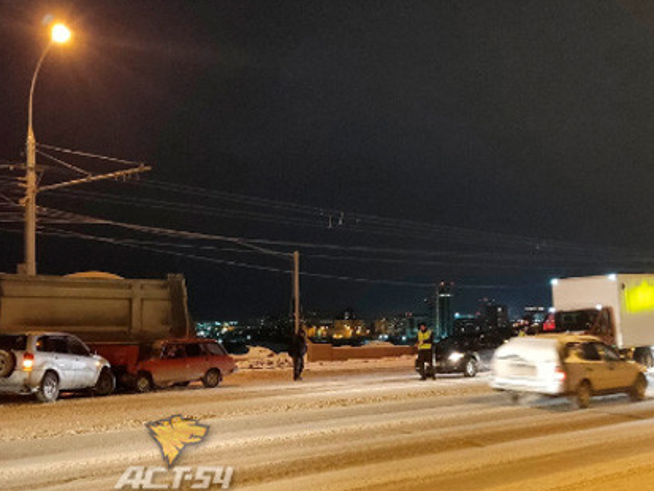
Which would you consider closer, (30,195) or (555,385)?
(555,385)

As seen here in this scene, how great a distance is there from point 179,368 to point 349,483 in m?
15.5

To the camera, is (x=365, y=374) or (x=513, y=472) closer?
(x=513, y=472)

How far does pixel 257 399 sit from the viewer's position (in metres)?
19.4

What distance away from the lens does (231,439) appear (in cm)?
1273

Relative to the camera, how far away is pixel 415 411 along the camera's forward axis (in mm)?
16921

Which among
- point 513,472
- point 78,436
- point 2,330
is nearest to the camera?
point 513,472

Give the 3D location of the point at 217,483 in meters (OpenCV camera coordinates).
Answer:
(-1.21, 2.64, 9.30)

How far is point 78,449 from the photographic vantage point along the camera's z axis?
1180 cm

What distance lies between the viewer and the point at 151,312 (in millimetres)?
25449

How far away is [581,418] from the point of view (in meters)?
15.7

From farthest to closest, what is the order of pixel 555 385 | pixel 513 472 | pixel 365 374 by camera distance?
pixel 365 374, pixel 555 385, pixel 513 472

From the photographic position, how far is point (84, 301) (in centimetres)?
2364

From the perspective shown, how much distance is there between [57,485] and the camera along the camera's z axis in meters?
9.18

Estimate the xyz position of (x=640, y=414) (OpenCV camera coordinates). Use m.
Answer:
(6.04, 3.26, 16.43)

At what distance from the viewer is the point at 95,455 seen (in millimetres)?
11231

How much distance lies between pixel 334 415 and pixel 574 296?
15825 millimetres

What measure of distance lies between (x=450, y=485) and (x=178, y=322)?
1809 centimetres

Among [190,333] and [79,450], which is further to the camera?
[190,333]

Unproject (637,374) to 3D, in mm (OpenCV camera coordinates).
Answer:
(6951, 2898, 19121)

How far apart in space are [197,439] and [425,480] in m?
4.52

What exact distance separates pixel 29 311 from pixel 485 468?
15.6 m

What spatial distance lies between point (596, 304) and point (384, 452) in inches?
752
